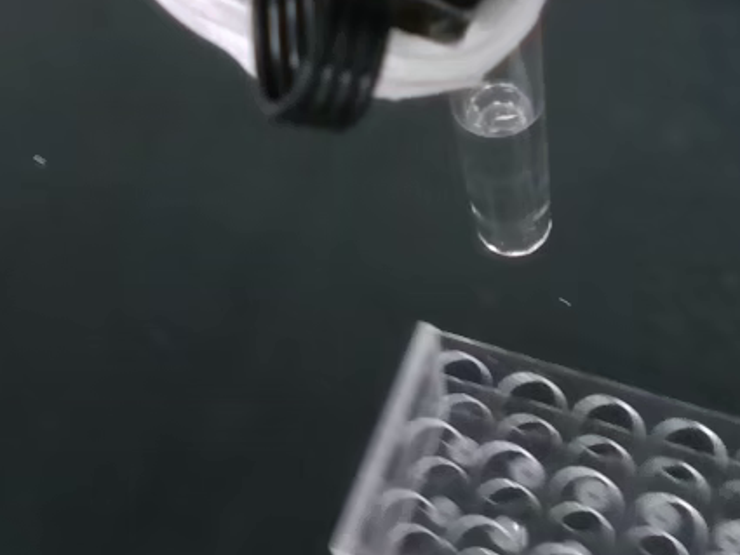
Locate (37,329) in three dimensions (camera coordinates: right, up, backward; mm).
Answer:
(-141, -22, -445)

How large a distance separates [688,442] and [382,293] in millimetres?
128

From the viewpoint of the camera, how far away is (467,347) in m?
0.412

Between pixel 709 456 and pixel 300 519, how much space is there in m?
0.147

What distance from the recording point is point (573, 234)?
441 mm

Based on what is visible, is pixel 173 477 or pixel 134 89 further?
pixel 134 89

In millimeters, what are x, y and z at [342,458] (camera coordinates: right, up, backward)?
(-11, -68, -405)

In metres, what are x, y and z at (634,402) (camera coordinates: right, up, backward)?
(0.097, -0.046, -0.401)

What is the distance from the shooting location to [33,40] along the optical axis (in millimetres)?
525

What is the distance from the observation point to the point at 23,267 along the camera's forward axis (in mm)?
461

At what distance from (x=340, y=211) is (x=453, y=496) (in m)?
0.135

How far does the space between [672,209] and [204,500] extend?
0.721ft

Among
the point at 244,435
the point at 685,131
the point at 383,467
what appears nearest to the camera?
the point at 383,467

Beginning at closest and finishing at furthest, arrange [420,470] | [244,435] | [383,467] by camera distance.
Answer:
1. [383,467]
2. [420,470]
3. [244,435]

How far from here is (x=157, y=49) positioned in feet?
1.686

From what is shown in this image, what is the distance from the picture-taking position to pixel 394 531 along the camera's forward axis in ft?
1.193

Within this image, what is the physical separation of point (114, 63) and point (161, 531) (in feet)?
0.772

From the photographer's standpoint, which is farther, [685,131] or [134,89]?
[134,89]

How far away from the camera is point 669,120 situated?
463mm

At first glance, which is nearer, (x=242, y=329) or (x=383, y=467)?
(x=383, y=467)

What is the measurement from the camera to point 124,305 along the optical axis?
0.446 meters

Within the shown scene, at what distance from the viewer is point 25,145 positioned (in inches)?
19.42

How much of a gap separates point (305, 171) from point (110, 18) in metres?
0.144
